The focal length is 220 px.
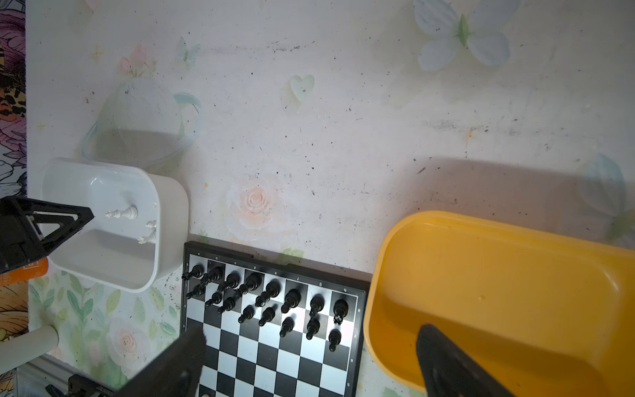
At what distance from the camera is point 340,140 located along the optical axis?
0.936 ft

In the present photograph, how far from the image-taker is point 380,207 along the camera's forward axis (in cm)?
27.7

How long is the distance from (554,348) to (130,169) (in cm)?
53.8

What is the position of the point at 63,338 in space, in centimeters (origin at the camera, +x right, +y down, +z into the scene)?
(-52.5, 25.3, 46.8)

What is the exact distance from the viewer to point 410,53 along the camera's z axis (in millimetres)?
258

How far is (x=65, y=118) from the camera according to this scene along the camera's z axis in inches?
16.55

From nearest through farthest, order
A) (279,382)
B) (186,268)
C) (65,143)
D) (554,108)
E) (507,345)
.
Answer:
(554,108) → (507,345) → (279,382) → (186,268) → (65,143)

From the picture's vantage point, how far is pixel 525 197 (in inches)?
9.32

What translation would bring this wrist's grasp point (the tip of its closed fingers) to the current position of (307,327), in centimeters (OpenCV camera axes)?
(-0.4, 9.1, 19.3)

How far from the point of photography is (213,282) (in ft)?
1.094

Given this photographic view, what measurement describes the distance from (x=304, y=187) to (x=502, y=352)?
29.1cm

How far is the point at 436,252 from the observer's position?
0.259 meters

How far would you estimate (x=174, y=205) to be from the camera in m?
0.321

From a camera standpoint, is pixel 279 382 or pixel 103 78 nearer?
pixel 279 382

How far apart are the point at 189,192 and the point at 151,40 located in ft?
0.772

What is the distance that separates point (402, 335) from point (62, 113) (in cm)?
68.1

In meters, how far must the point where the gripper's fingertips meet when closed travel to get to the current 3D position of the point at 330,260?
0.207

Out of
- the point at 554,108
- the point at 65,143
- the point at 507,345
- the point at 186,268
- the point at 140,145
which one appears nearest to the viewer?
the point at 554,108

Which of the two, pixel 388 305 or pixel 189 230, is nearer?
pixel 388 305

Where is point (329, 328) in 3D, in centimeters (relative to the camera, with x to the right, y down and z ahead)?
(2.3, 14.3, 28.8)

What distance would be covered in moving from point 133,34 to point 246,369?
1.728 feet

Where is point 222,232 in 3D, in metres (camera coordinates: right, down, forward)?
(-0.137, 0.033, 0.342)

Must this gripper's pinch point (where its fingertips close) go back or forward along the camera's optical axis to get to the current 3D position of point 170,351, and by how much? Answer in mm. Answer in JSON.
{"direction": "back", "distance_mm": 18}

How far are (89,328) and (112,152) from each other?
334mm

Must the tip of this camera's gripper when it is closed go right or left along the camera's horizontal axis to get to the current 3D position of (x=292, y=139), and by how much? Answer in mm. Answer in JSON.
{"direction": "left", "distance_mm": 26}

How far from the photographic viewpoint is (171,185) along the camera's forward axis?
0.324 metres

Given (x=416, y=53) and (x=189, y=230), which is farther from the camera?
(x=189, y=230)
